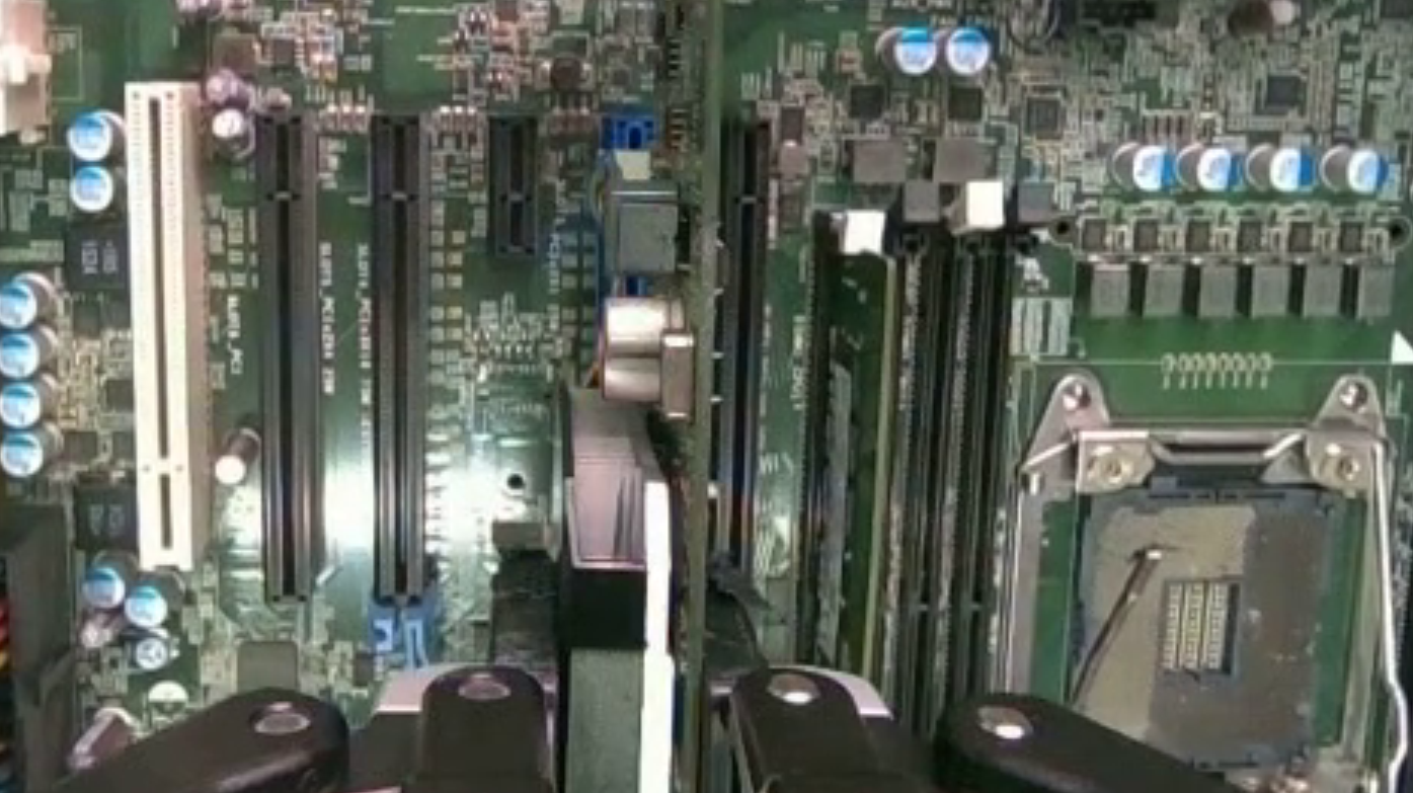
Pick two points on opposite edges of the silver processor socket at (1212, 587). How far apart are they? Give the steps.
Actual size: about 7.7 cm
Opposite edges: (1011, 585), (1390, 589)
Size in pixels = sqrt((1390 - 1011)^2 + (589 - 585)^2) = 379 px
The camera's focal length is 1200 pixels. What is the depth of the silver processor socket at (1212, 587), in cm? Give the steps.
Distance = focal length * actual size / size in pixels = 1200 * 7.7 / 379 = 24.4 cm
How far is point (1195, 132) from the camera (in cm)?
22.4
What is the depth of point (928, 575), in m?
0.23
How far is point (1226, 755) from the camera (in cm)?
23.7
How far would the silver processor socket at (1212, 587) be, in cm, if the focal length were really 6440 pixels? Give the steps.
Distance = focal length * actual size / size in pixels = 6440 * 7.7 / 379 = 130.8 cm
